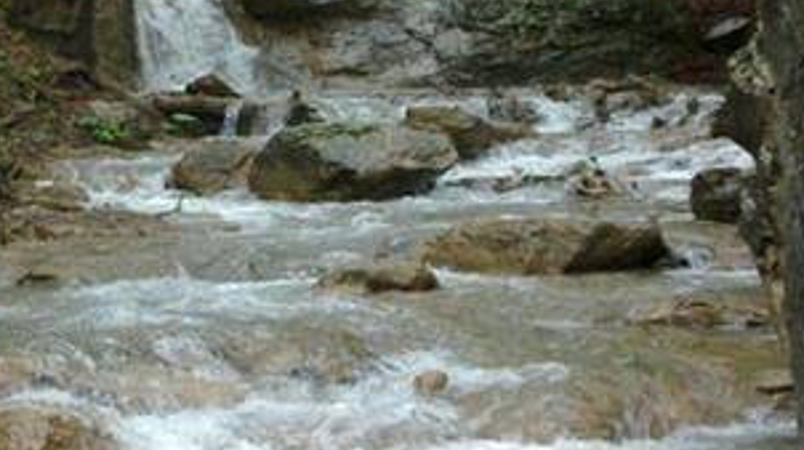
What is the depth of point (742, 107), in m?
3.678
